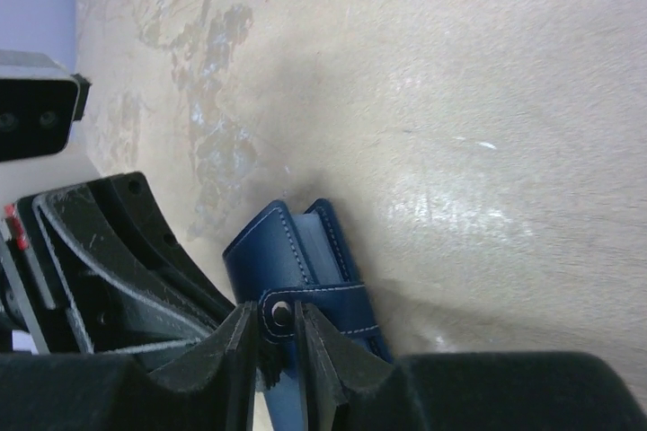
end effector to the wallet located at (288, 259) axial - 0.03 meters.
